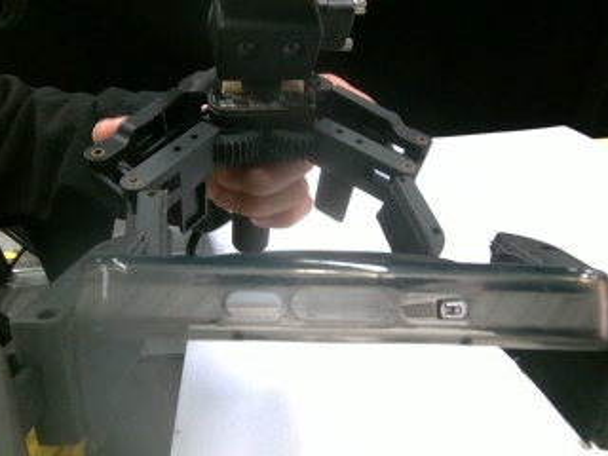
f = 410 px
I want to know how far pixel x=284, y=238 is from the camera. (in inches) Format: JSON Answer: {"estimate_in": 15.9}
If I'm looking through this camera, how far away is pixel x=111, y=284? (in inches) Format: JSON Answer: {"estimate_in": 2.6}
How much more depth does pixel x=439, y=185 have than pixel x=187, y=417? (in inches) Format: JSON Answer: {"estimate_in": 9.0}
